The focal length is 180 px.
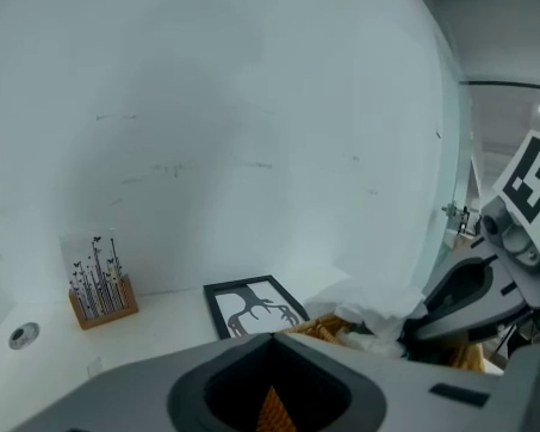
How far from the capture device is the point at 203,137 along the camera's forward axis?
29.0 centimetres

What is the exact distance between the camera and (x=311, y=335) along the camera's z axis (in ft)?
0.469

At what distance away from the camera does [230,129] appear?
1.011 feet

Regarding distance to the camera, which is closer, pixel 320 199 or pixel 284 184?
pixel 284 184

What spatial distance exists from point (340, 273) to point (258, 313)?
275 mm

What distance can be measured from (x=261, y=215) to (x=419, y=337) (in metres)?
0.313

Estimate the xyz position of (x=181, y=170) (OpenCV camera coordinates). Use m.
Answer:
(-0.145, -0.079, 0.283)

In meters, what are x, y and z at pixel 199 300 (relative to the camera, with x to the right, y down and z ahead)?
(-0.129, 0.149, 0.289)

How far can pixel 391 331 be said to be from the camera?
10.5 cm

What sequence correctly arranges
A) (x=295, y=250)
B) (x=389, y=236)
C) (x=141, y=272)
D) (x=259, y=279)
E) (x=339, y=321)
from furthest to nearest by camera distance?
(x=389, y=236)
(x=295, y=250)
(x=259, y=279)
(x=141, y=272)
(x=339, y=321)

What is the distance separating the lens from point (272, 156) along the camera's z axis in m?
0.354

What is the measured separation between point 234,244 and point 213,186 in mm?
115

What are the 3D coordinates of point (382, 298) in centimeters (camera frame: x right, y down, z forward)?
(9.1, 6.4, 12.1)

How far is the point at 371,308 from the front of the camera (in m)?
0.112

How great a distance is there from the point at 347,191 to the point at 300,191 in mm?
155

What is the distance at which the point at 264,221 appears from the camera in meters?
0.368

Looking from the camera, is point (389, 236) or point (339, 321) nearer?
point (339, 321)

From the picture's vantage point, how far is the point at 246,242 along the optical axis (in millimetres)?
357

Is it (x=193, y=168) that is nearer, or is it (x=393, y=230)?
(x=193, y=168)

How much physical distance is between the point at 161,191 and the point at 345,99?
1.518 feet

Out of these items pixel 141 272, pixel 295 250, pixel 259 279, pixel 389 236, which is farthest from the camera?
pixel 389 236

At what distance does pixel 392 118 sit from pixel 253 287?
674 millimetres

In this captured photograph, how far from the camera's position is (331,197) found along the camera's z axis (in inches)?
17.44
